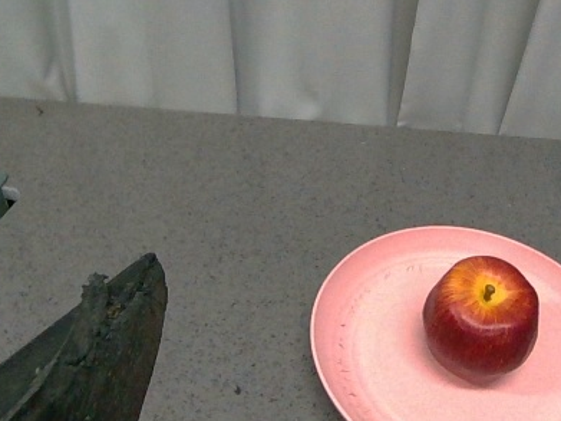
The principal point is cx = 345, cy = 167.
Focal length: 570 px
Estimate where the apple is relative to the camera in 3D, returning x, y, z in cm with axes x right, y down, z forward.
[8.9, 9.3, 37.3]
